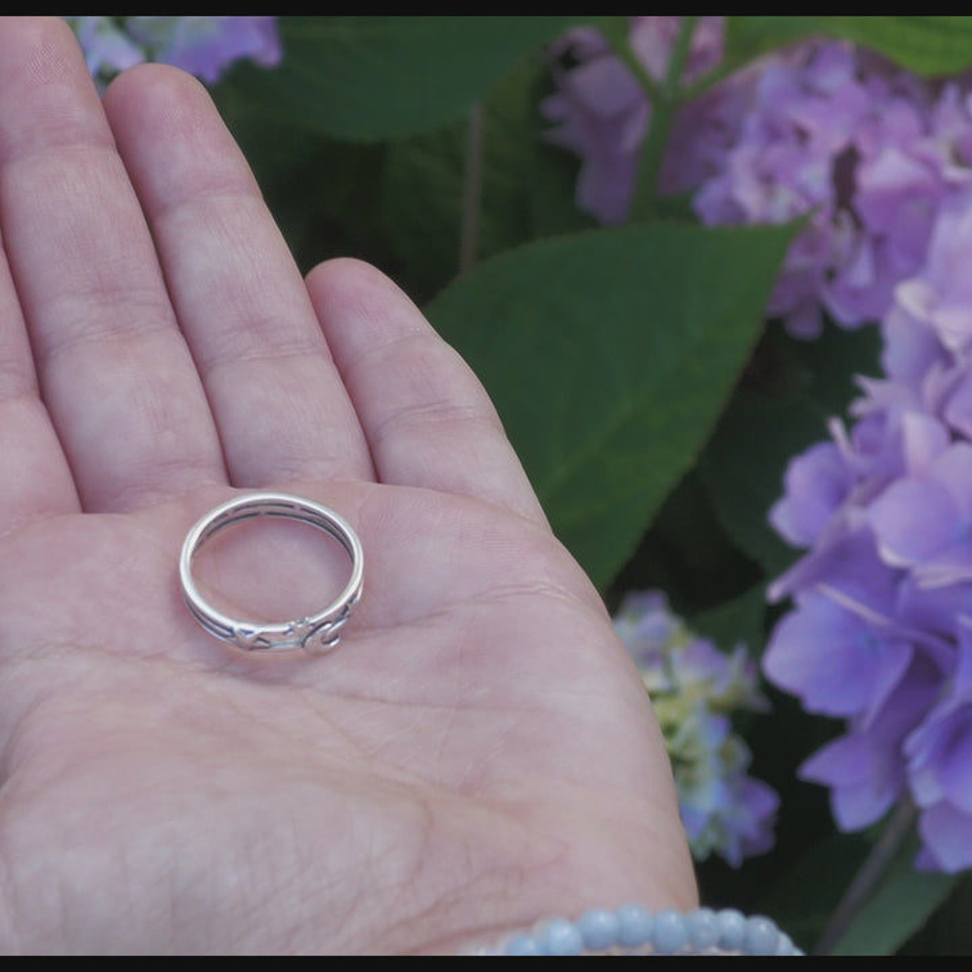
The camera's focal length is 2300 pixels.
1. Does the beaded bracelet lie beyond 30 inches of the camera?
no
2. does the plant stem at <660, 122> sit further than 6.4 inches away from the lens
yes
3. The flower cluster at <701, 726> — depth? Report lengths in inches.
14.0
4. please estimate depth for the green leaf at <613, 363>
Report lengths in inches.
14.8
5. distance from camera to the spot at pixel <882, 147>? Report lengths in inches.
14.7
6. Need depth of the spot at pixel <704, 748> from the camera. Report lengths in inches.
14.0
